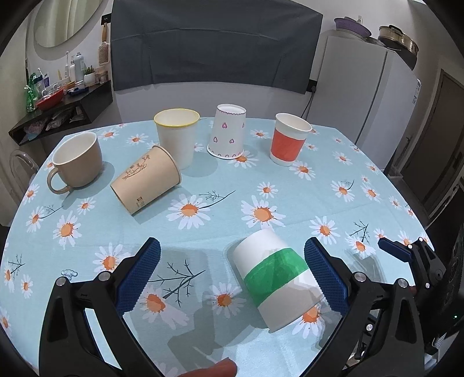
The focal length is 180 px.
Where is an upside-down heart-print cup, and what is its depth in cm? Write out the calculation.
Location: (227, 132)
Endpoints: (212, 128), (244, 135)
Size in the image = sqrt((244 - 212)^2 + (135 - 128)^2) = 33 px
Real size ≈ 6.1 cm
Depth = focal length * real size / size in the image = 180 * 6.1 / 33 = 33.3 cm
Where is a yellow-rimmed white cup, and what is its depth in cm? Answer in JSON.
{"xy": [177, 136], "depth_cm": 24.9}
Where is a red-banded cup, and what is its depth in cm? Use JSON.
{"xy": [290, 139], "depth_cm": 30.3}
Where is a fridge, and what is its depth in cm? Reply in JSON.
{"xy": [362, 96], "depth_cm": 62.7}
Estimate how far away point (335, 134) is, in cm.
55.5
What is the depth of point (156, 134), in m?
0.38
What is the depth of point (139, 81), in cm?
73.6
